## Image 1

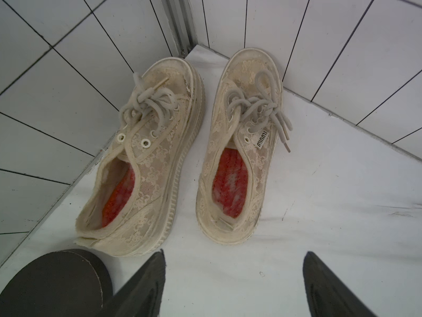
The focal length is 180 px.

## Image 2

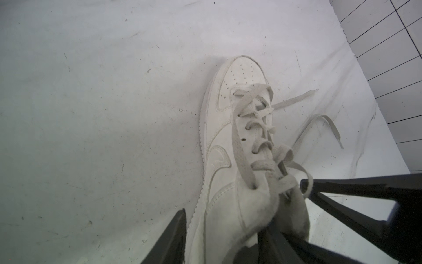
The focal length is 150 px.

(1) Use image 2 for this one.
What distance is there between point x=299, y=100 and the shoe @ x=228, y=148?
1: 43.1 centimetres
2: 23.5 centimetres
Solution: 2
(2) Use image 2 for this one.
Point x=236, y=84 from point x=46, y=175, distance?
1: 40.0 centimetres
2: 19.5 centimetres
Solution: 2
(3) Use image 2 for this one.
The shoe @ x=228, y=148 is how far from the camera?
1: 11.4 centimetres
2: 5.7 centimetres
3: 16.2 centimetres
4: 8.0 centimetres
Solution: 1
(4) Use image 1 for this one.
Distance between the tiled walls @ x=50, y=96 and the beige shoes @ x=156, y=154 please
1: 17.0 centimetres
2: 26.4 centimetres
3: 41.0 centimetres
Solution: 1
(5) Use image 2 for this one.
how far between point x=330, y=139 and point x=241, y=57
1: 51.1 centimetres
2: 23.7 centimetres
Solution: 2
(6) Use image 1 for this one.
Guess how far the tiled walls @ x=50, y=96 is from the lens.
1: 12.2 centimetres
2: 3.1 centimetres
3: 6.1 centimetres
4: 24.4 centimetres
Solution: 4
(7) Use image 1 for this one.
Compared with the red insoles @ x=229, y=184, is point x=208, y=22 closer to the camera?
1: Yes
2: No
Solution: 2
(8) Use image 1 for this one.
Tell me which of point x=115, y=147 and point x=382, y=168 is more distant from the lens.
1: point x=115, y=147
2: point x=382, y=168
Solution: 2
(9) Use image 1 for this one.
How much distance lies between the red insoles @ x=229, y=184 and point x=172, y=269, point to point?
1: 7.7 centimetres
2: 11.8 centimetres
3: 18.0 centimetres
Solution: 2
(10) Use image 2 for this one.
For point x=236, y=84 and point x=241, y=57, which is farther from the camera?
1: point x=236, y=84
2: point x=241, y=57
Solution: 2
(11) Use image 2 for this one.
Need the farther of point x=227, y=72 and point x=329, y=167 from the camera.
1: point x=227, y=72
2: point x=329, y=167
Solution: 2
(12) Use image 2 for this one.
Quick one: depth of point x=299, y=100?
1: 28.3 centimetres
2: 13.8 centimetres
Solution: 1
